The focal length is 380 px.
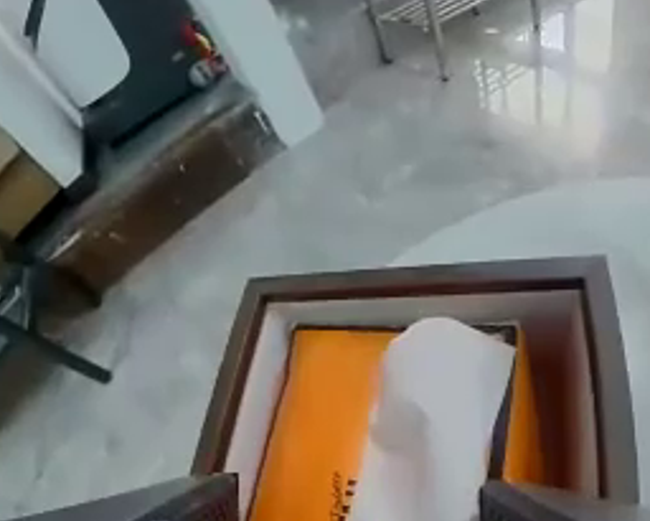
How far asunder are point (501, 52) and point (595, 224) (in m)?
1.742

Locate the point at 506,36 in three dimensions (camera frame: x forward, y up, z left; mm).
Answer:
(1593, 1086, -846)

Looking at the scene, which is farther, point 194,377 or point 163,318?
point 163,318

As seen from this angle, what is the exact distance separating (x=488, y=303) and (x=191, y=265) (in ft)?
4.662

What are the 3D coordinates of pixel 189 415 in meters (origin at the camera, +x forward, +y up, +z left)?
(1.051, -0.453, 0.409)

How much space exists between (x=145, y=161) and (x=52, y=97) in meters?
0.834

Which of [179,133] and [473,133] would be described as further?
[179,133]

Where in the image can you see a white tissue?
(425, 504)

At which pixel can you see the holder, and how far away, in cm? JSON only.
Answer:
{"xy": [410, 293], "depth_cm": 12.1}

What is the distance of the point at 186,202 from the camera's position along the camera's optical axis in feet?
5.078

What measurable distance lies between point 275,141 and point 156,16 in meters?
0.747

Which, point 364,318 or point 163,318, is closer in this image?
point 364,318

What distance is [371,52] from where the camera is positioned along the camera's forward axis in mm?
1752

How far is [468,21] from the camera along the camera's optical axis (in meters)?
1.781

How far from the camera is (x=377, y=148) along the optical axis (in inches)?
55.62

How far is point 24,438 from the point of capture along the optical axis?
1.274m

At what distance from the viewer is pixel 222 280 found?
131.6 cm

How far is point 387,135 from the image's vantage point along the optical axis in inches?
56.51

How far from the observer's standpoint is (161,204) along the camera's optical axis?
4.912ft
